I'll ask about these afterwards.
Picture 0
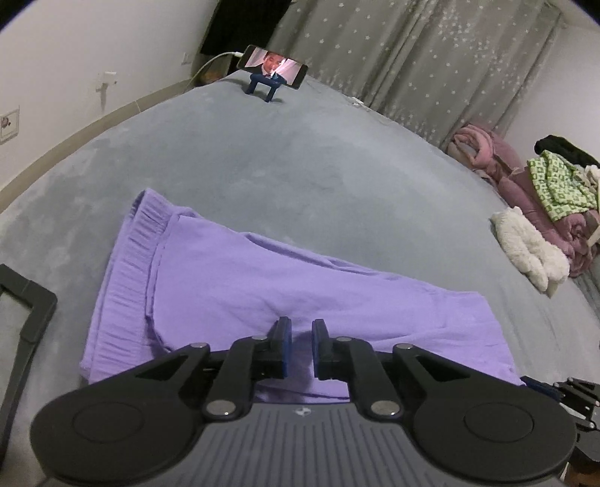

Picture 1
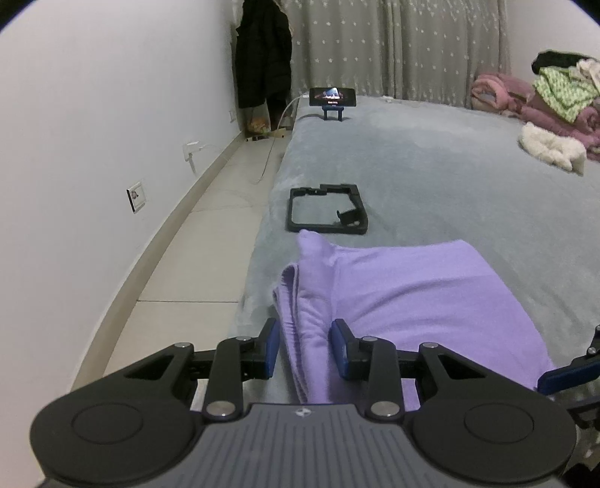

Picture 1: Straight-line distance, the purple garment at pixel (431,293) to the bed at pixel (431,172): 35.4 centimetres.
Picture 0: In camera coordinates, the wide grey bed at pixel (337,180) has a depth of 37.0 centimetres.
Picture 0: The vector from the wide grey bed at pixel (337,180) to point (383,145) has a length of 40.3 centimetres.
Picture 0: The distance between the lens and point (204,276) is 14.4 centimetres.
